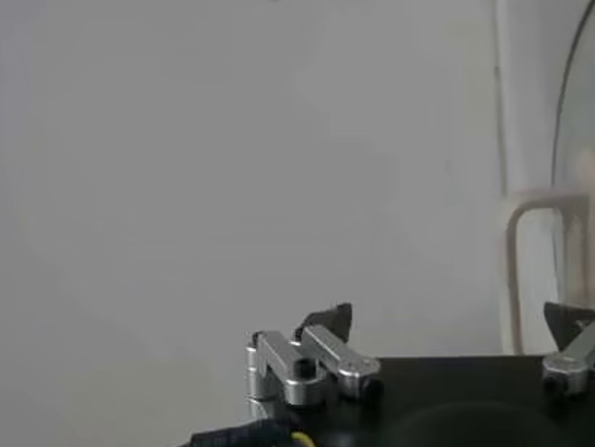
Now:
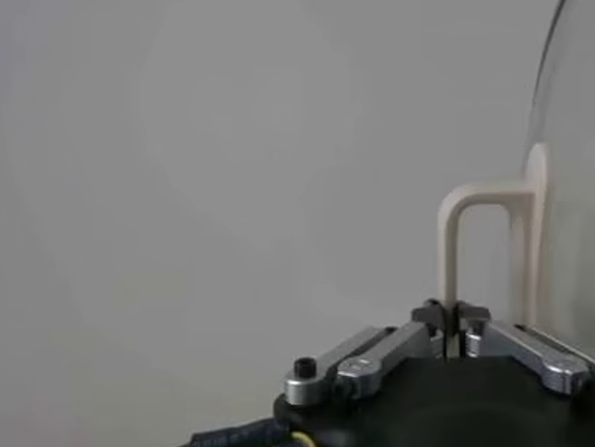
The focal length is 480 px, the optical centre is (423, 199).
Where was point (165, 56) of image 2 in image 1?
[11, 182]
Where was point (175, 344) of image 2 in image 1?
out of view
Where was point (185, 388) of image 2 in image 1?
out of view
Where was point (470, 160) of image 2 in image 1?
[304, 247]
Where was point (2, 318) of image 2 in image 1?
out of view
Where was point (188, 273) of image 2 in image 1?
[41, 394]
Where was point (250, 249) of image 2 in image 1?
[104, 360]
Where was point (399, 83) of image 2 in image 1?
[229, 184]
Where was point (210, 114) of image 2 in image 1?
[56, 231]
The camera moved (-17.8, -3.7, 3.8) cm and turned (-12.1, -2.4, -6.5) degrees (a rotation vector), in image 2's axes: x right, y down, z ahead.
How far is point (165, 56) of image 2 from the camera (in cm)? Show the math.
Match in image 1: (11, 182)
Lens distortion: too large to triangulate
Depth by eye: about 54.6 cm
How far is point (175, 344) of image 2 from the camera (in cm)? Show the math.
Match in image 1: out of view, so can't triangulate
Depth by eye: about 67.1 cm
